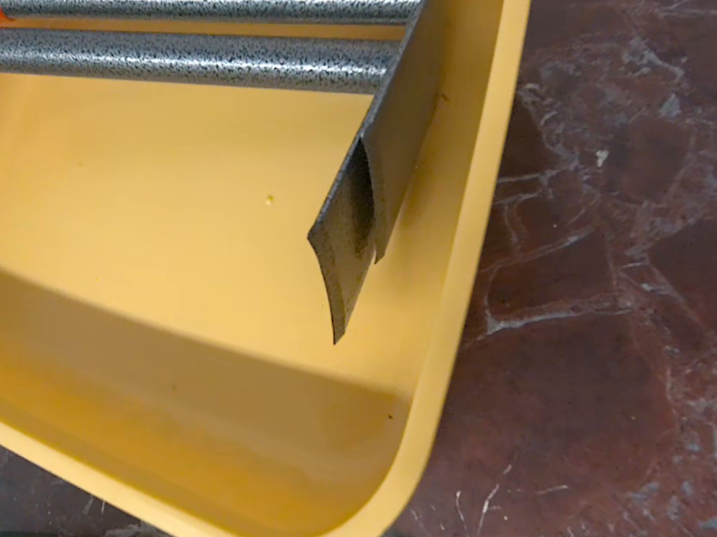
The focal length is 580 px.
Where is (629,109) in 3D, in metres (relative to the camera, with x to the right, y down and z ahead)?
(0.104, -0.060, 0.245)

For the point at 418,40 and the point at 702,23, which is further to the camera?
the point at 702,23

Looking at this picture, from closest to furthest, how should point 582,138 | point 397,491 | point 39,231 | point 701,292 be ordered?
1. point 397,491
2. point 701,292
3. point 582,138
4. point 39,231

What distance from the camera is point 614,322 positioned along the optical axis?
231 millimetres

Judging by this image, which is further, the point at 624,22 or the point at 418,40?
the point at 624,22

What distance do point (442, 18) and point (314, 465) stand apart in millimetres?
173

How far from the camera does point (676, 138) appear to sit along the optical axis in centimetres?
23.9

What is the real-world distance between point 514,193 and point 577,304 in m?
0.05

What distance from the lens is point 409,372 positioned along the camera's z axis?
24.4cm

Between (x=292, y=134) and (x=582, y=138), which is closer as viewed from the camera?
(x=582, y=138)

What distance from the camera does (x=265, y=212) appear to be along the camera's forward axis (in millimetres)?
279

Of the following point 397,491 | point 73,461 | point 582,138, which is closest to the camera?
point 397,491

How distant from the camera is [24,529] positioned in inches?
11.27

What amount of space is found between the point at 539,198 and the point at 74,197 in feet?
0.82

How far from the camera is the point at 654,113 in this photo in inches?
9.55

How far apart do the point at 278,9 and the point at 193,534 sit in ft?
0.66

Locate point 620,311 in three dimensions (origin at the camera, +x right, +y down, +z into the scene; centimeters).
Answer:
(9.2, 1.3, 23.1)

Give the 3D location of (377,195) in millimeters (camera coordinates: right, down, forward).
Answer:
(5, -24, 200)

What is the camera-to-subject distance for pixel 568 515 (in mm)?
222

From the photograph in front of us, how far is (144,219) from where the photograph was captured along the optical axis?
30.1cm

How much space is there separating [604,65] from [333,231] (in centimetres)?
14.5

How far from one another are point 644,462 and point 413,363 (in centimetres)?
8.2

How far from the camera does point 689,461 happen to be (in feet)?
0.71
